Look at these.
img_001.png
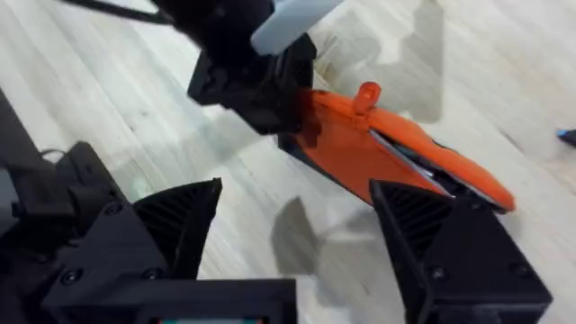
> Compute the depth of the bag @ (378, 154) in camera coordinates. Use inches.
10.7 in
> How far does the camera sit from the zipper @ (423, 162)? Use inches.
10.0 in
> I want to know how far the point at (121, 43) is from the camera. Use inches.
18.5 in
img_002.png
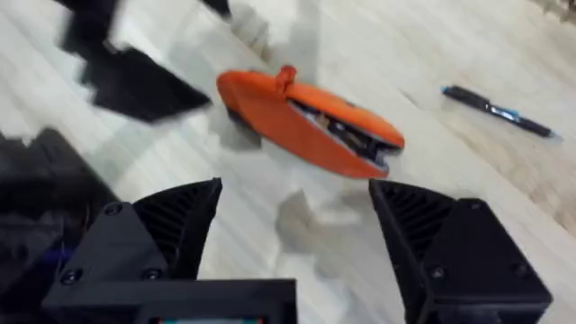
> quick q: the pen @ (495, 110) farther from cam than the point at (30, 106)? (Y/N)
N
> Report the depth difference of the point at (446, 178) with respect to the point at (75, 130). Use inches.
-3.5 in
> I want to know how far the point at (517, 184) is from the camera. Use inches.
15.6 in
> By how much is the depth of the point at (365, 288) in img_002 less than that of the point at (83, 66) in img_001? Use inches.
2.6 in
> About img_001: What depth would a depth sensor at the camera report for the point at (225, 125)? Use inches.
16.2 in
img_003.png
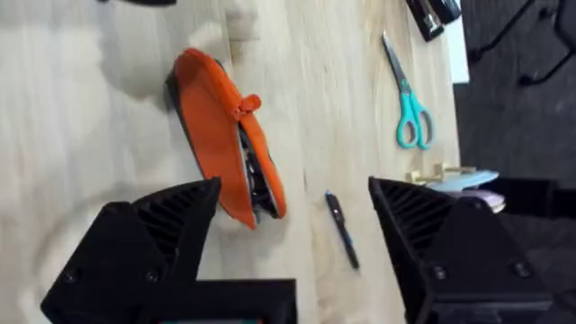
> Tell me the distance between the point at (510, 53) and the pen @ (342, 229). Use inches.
81.3 in
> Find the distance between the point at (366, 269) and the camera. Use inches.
21.1 in
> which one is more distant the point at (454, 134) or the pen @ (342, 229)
the point at (454, 134)
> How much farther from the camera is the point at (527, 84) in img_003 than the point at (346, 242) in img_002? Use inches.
64.4 in
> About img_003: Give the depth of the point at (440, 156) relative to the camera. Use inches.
23.5 in
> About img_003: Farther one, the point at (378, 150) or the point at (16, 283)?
the point at (378, 150)
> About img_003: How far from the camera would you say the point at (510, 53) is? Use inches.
78.2 in
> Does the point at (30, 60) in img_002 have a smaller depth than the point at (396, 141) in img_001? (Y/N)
N
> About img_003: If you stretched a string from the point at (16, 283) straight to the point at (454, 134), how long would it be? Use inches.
26.8 in
